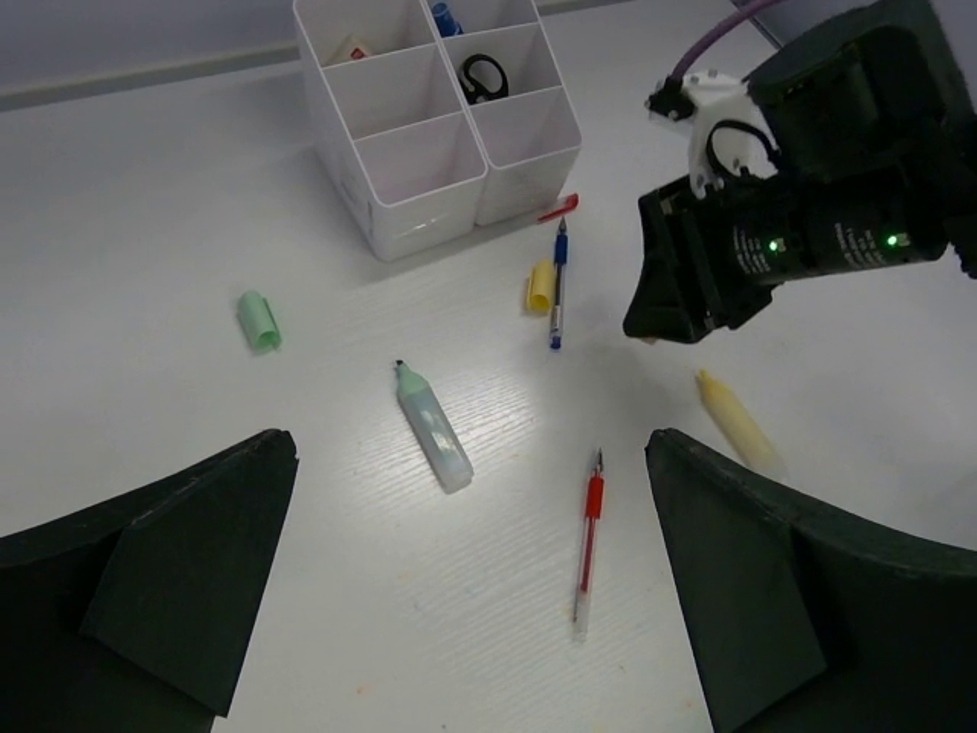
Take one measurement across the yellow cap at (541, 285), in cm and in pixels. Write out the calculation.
Actual size ≈ 4.5 cm
Endpoints: (538, 311), (545, 260)
Size in pixels = √((545 - 538)² + (311 - 260)²) = 51 px
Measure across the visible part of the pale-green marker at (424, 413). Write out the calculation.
Actual size ≈ 10.5 cm
Endpoints: (398, 360), (462, 487)
Size in pixels = √((462 - 398)² + (487 - 360)²) = 142 px
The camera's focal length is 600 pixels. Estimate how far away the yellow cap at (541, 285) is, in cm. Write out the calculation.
Depth = focal length × actual size / size in pixels = 600 × 4.5 / 51 = 52.9 cm
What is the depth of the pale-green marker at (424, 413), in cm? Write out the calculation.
Depth = focal length × actual size / size in pixels = 600 × 10.5 / 142 = 44.4 cm
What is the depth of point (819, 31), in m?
0.267
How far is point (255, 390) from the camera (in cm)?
42.4
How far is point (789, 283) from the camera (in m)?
0.563
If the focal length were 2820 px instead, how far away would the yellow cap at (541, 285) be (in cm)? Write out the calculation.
Depth = focal length × actual size / size in pixels = 2820 × 4.5 / 51 = 248.8 cm
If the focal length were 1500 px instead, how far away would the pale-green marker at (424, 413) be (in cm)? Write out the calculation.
Depth = focal length × actual size / size in pixels = 1500 × 10.5 / 142 = 110.9 cm
